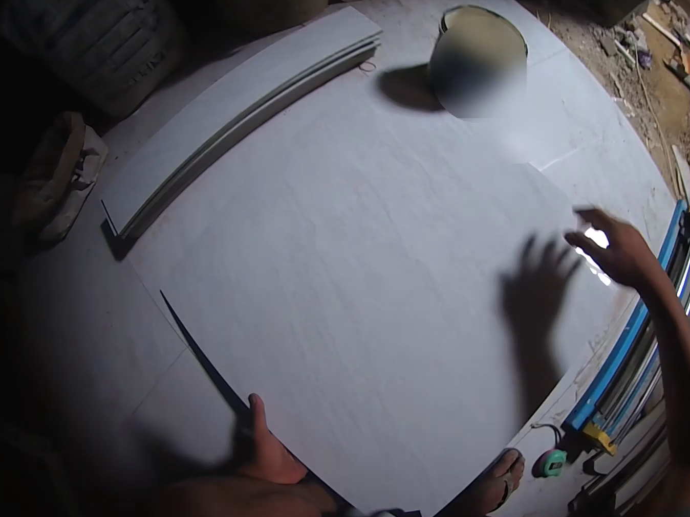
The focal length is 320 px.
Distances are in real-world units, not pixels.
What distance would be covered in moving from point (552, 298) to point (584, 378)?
1.081 ft

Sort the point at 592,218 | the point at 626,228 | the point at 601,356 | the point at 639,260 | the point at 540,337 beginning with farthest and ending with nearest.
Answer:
the point at 601,356, the point at 540,337, the point at 592,218, the point at 626,228, the point at 639,260

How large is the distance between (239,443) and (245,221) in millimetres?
405

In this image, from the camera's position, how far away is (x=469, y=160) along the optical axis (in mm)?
477

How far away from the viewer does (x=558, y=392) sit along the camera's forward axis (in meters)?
0.51

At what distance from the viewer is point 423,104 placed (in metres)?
0.53

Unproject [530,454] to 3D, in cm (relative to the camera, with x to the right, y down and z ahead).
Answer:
(39.3, 42.3, 49.7)

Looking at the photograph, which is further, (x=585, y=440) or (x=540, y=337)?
(x=585, y=440)

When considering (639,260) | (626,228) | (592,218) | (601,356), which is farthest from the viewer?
(601,356)

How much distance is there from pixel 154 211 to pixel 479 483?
82.0cm

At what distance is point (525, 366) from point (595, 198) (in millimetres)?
475

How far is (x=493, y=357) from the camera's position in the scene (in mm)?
384

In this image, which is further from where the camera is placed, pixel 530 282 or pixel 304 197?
pixel 304 197

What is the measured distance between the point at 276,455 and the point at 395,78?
69.4 cm

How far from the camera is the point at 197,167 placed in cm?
56.4

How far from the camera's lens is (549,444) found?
49.8cm

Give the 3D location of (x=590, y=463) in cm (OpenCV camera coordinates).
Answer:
(60.4, 50.8, 48.1)

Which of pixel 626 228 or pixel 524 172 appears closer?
pixel 626 228

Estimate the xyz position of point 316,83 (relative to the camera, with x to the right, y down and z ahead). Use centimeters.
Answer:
(-6.7, -34.9, 55.9)

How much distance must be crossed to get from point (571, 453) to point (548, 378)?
0.40 metres

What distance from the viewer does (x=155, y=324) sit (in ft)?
1.74

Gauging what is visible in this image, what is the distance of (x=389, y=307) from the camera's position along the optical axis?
0.43 metres

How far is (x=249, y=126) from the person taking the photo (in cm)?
56.2
